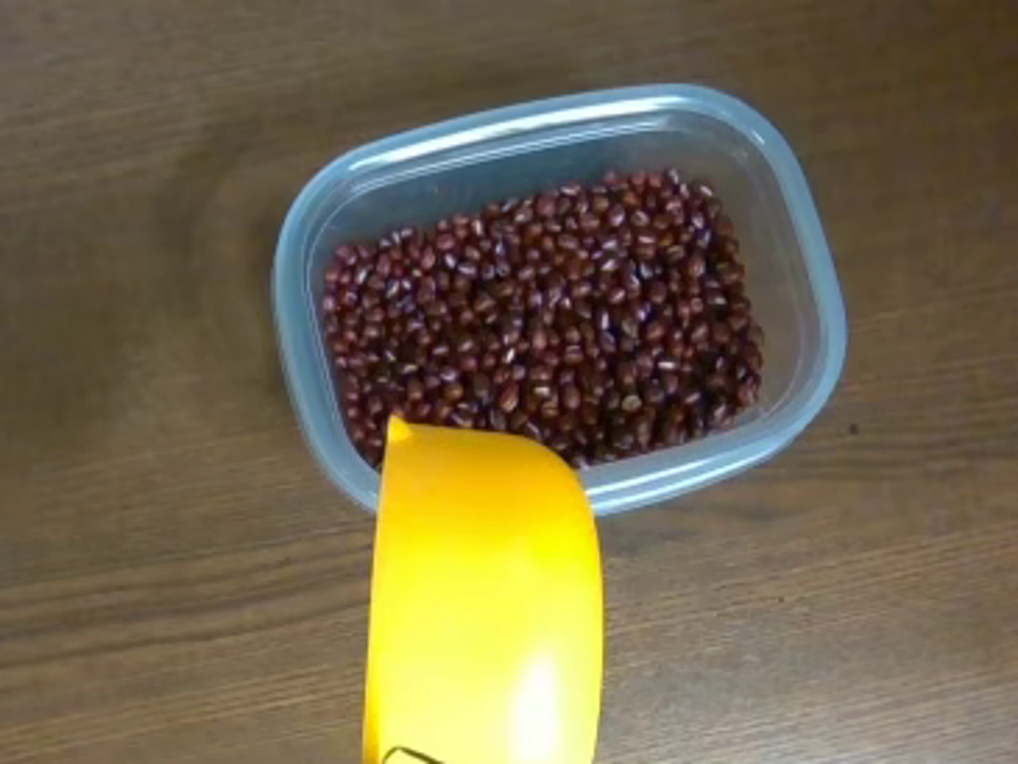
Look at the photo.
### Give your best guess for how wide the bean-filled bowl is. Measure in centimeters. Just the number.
16.2

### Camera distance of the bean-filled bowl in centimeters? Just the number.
29.3

